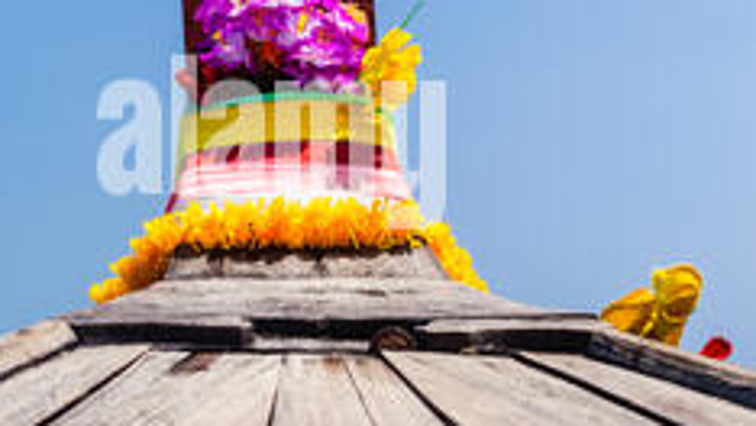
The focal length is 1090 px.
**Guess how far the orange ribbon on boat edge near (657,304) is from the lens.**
Approximately 1045 mm

